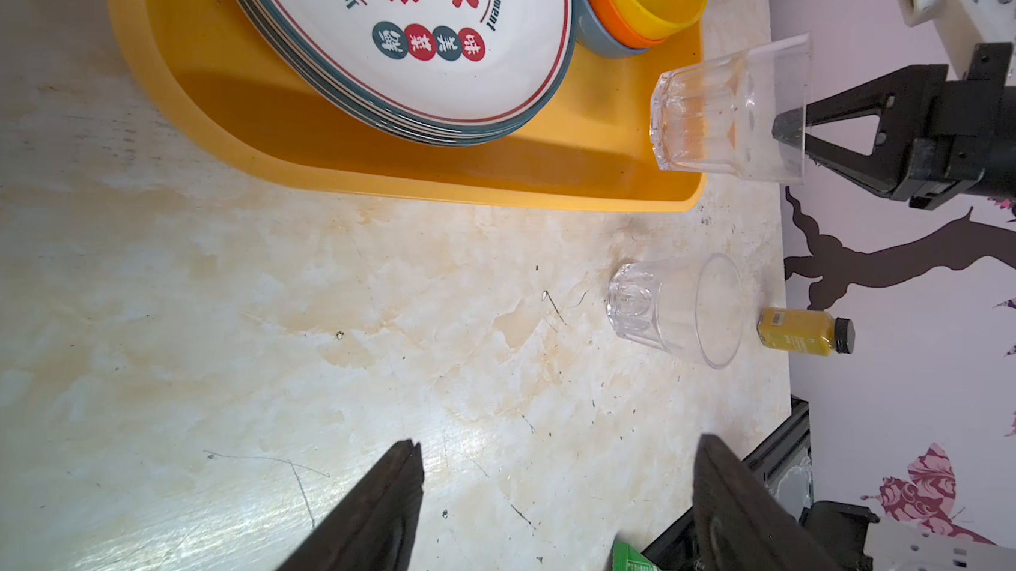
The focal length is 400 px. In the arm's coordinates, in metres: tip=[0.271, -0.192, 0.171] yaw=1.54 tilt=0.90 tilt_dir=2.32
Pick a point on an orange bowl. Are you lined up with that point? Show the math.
Orange bowl: at (609, 15)
Spot straight below the gripper: (342, 364)
Gap right in the picture ~ 0.146 m
Gap up in the picture ~ 0.218 m
Picture right, in the arm's axes = (cos(yaw), sin(yaw)) = (cos(1.54), sin(1.54)) = (0.031, 1.000)
Picture up, in the arm's axes = (-sin(yaw), cos(yaw)) = (-1.000, 0.031)
Move = gap right * picture right + gap up * picture up = 0.146 * (0.031, 1.000) + 0.218 * (-1.000, 0.031) = (-0.213, 0.153) m
New position = tip + move = (0.271, -0.192) + (-0.213, 0.153) = (0.058, -0.039) m
Length of the move = sqrt((-0.213)**2 + 0.153**2) = 0.262 m
Lined up (within 0.02 m)? 0.262 >= 0.02, so no
